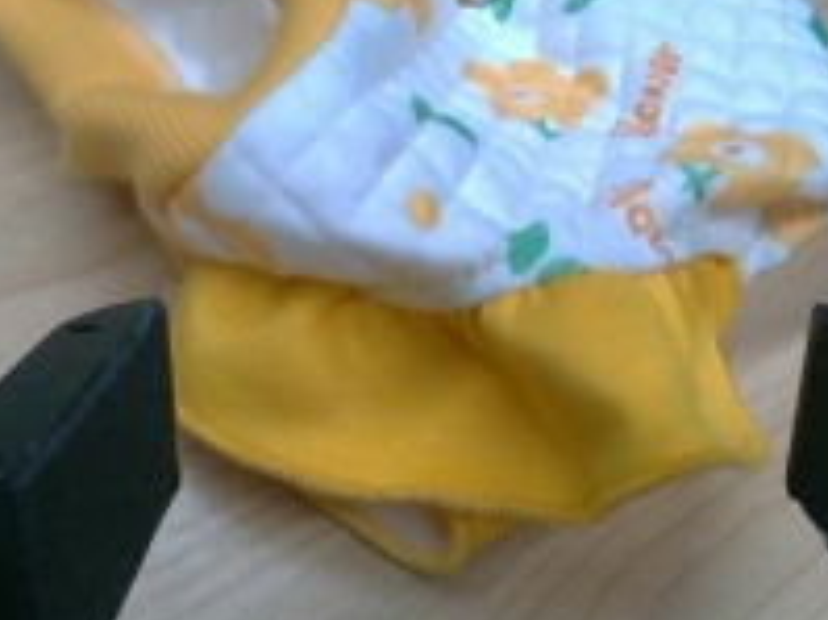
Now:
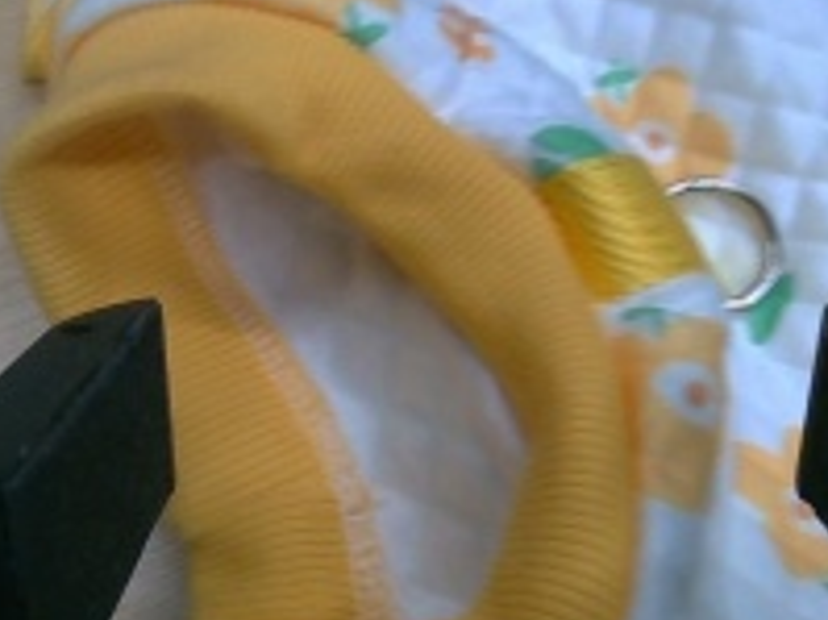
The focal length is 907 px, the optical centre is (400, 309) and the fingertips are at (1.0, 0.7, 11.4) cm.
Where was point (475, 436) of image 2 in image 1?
[260, 36]
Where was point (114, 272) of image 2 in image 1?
out of view
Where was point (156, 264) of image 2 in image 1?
out of view
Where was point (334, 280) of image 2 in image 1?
out of view
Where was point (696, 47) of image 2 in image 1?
out of view
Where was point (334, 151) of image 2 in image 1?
out of view
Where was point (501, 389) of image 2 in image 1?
out of view
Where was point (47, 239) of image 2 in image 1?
out of view
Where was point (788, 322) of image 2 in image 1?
[518, 2]
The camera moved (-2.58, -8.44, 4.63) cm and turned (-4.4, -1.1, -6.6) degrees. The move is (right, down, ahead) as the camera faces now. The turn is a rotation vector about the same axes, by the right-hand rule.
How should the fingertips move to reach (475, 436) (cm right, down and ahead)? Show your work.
In image 1: (260, 36)
Lens distortion: small
Without the rotation = (260, 36) rotated by (4.4, 1.1, 6.6) degrees = (311, -55)
Disparity in y = -55 - 436 = -491 px
Pixels from centre = -55 - 309 = -364 px
Depth = (focal length * move down - pixels from centre * move ahead) / disparity = (907 * (-8.44) - (-364) * 4.63) / (-491) = (-7655.08 - (-1685.32)) / (-491) = -5969.76 / (-491) = 12.2 cm
Right of the camera = (x - centre x) * depth / focal length = (475 - 400) * 12.2 / 907 = 1.0 cm
Down from the camera = (y - centre y) * depth / focal length = (436 - 309) * 12.2 / 907 = 1.7 cm
Offset = (right, down, depth) - fingertips = (1.0, 1.7, 12.2) - (1.0, 0.7, 11.4) = (0.0, 1.0, 0.8) cm
Would the fingertips close on that exact spot? maybe
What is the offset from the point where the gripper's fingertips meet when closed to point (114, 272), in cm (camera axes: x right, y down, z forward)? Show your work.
In image 1: out of view, so can't triangulate
Estimated depth ~ 12.7 cm
Right of the camera = (x - centre x) * depth / focal length = (114 - 400) * 12.7 / 907 = -4.0 cm
Down from the camera = (y - centre y) * depth / focal length = (272 - 309) * 12.7 / 907 = -0.5 cm
Offset = (right, down, depth) - fingertips = (-4.0, -0.5, 12.7) - (1.0, 0.7, 11.4) = (-5.0, -1.2, 1.3) cm
Would the fingertips close on that exact spot? no
